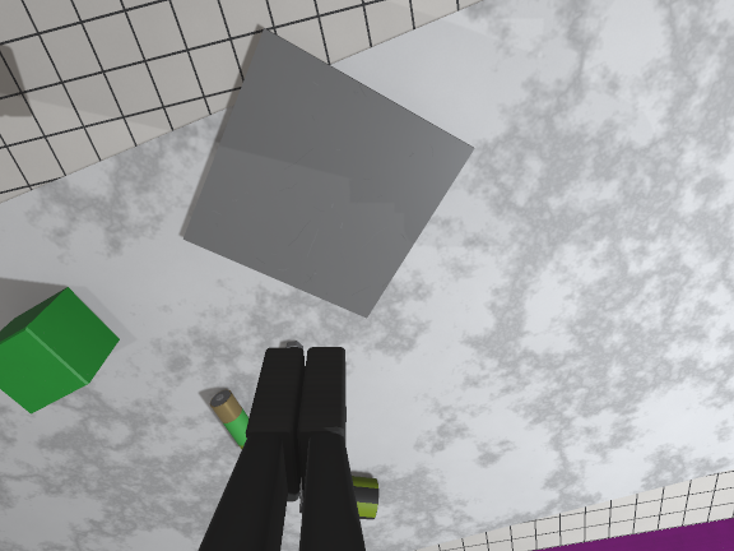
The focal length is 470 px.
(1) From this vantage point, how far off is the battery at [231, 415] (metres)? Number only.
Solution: 0.275
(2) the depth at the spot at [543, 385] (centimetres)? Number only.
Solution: 29.5
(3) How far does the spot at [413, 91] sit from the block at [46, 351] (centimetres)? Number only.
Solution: 20.8
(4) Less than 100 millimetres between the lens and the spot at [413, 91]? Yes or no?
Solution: No.
